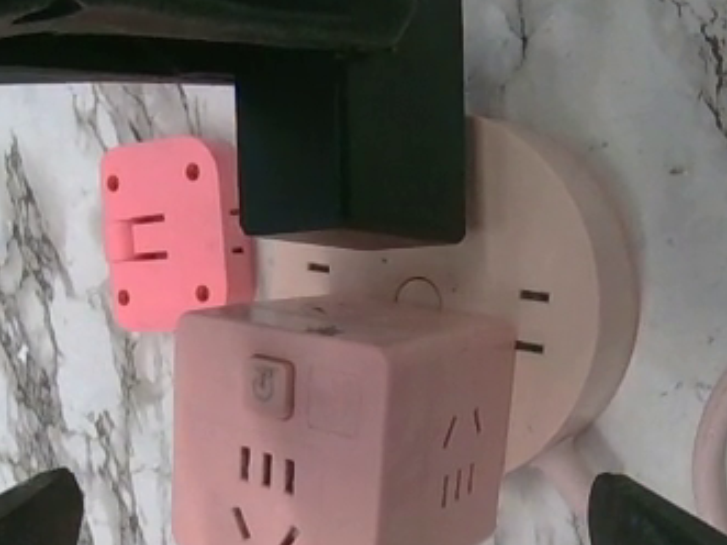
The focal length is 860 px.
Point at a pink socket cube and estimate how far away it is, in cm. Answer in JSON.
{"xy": [337, 420], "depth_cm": 17.5}
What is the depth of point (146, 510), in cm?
34.9
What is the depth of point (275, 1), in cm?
14.2
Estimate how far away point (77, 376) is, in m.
0.36
